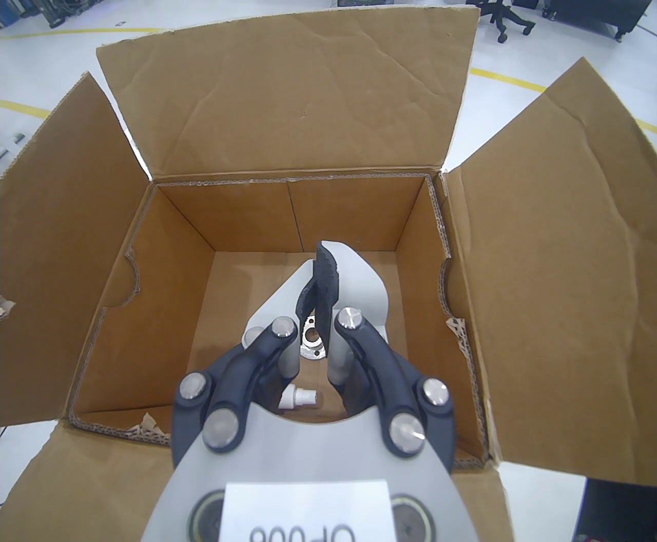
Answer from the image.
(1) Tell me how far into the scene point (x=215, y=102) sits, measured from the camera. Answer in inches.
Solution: It's 8 inches away.
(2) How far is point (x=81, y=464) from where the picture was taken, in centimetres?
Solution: Looks like 14 centimetres.
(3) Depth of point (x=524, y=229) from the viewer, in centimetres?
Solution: 15 centimetres from the camera.
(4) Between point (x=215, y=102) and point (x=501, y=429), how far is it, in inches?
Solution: About 13 inches.
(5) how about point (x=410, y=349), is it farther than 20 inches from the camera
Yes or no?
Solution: No.
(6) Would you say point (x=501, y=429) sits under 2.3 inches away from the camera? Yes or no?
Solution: No.
